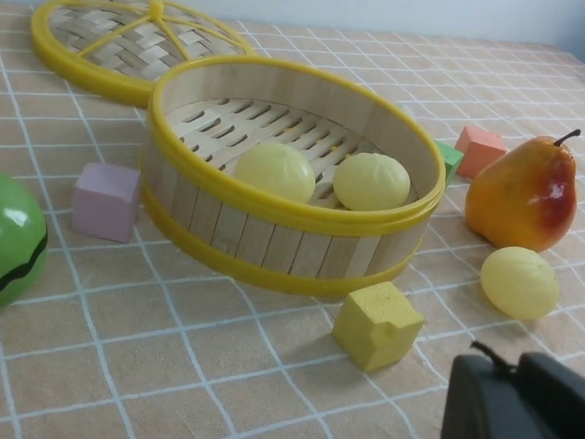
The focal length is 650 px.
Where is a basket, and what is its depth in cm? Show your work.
Pixel: (315, 250)
Edge pixels: (150, 133), (426, 222)
Apparent size = √((426 - 150)² + (222 - 133)²) = 290 px
Physical size ≈ 19.2 cm
Distance from the camera = focal length · physical size / apparent size = 650 · 19.2 / 290 = 43.0 cm
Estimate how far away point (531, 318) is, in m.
0.46
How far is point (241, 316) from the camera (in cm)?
40.1
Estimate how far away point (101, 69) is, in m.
0.56
